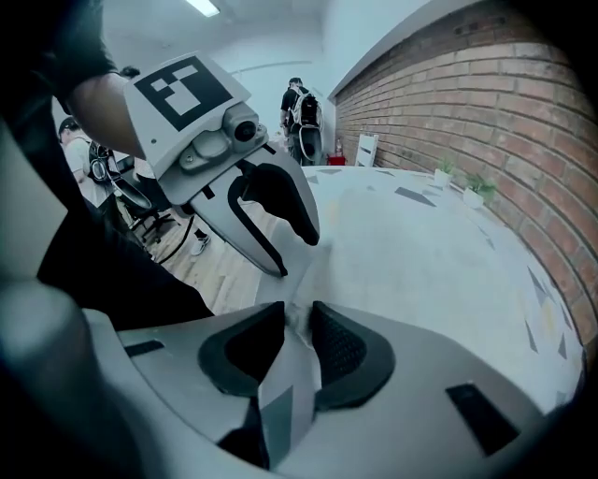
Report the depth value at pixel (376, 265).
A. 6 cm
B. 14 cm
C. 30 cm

B. 14 cm

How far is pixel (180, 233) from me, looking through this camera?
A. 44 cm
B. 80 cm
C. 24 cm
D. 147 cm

D. 147 cm

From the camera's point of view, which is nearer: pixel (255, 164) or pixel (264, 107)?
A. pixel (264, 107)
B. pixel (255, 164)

B. pixel (255, 164)

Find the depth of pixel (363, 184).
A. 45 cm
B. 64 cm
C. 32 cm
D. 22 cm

C. 32 cm

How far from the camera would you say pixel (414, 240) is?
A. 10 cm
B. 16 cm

B. 16 cm

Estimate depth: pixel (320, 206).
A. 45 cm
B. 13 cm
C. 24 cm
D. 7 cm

C. 24 cm

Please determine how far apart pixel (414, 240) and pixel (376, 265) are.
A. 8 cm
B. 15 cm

A. 8 cm

